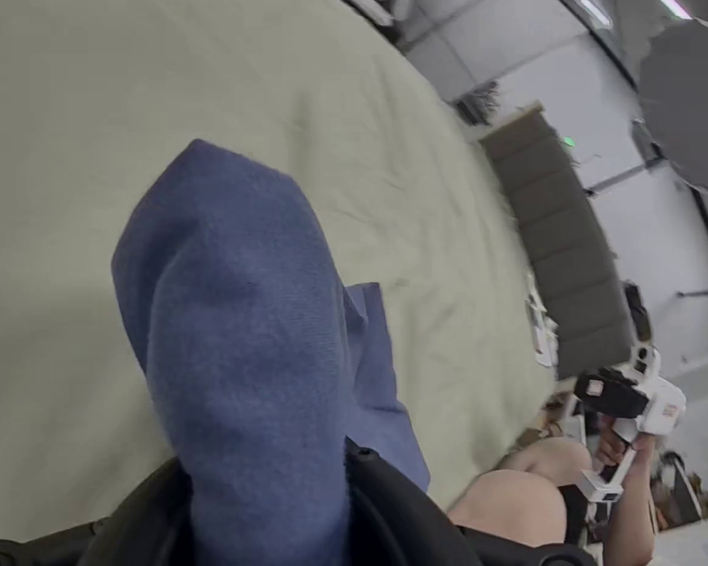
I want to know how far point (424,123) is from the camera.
Somewhere near 75.0 centimeters.
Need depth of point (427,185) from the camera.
55.0 centimeters, roughly.
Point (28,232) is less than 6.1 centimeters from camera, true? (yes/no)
No
